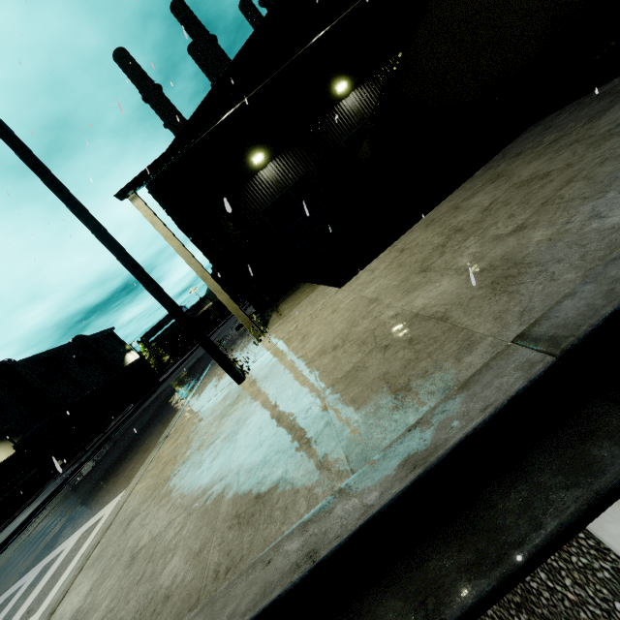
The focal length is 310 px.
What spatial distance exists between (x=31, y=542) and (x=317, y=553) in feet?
43.9

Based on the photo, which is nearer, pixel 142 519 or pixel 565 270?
pixel 565 270

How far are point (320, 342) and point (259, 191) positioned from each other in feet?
38.7

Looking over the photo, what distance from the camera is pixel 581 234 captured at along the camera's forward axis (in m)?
2.26

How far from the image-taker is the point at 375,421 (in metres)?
2.16

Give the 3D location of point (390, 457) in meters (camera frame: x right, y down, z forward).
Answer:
(0.46, 0.84, 1.76)

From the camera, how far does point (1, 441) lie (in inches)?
1492

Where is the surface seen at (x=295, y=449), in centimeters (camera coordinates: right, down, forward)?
(-12, 117, 260)

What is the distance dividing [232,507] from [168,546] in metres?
0.82

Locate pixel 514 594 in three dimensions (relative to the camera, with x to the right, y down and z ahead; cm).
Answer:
(78, 108, 118)

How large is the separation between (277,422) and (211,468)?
1.03m

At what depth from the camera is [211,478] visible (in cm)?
334

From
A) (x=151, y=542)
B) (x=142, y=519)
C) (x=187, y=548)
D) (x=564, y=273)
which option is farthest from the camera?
(x=142, y=519)

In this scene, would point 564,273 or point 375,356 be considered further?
point 375,356

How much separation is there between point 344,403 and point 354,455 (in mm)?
653

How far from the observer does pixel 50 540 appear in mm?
7902

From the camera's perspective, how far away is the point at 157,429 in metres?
10.4

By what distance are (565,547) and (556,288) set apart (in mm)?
1447

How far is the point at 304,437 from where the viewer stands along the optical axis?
8.75 feet

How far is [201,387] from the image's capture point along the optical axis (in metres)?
9.24

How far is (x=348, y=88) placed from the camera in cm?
1427

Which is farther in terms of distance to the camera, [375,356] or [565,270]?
[375,356]

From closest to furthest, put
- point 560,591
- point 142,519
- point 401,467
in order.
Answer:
point 560,591, point 401,467, point 142,519
